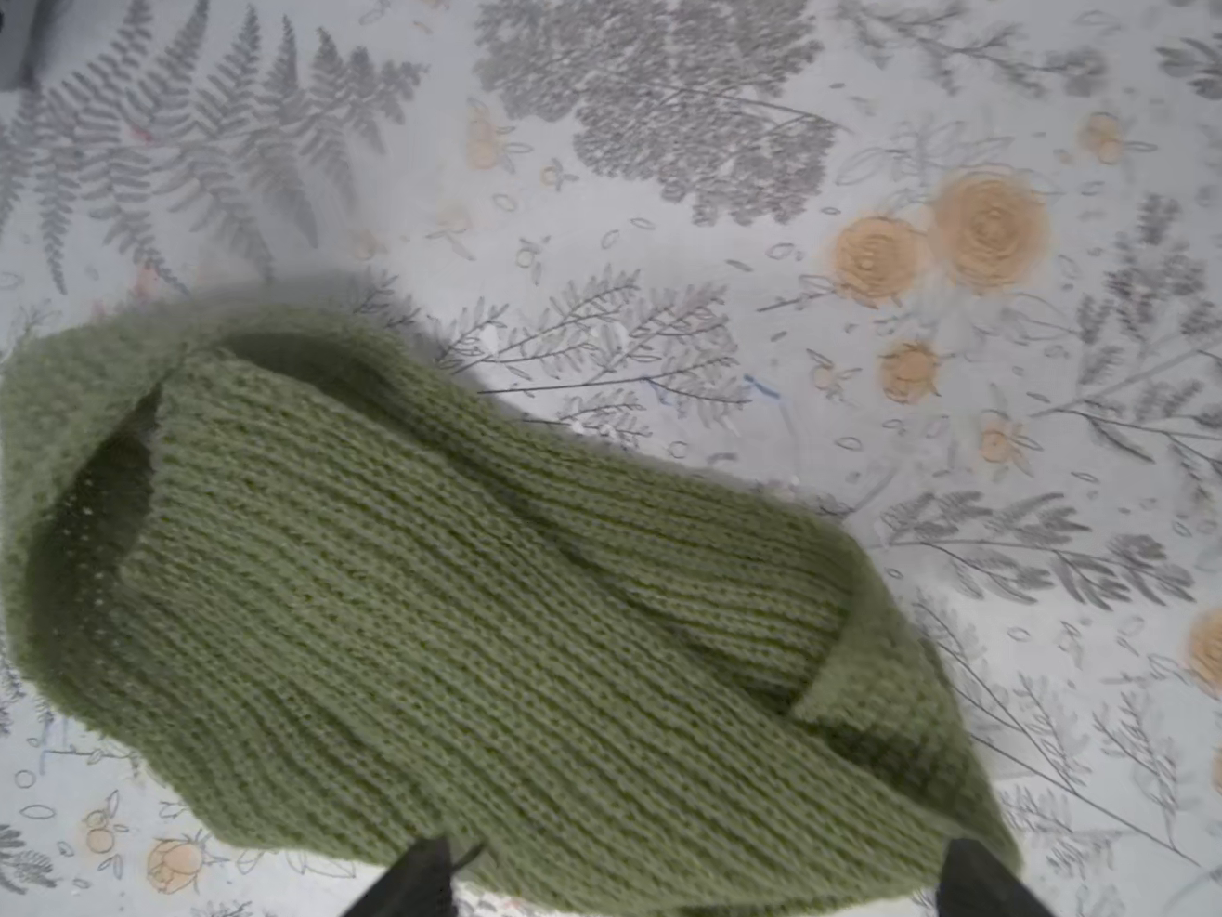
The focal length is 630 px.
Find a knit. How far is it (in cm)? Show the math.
Pixel: (403, 617)
Opposite edges: (2, 524), (958, 712)
Size in pixels = √((958 - 2)² + (712 - 524)²) = 974 px
Actual size ≈ 27.2 cm
Depth = focal length × actual size / size in pixels = 630 × 27.2 / 974 = 17.6 cm
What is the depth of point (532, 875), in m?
0.191
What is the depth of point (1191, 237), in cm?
22.0
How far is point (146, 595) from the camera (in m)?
0.196
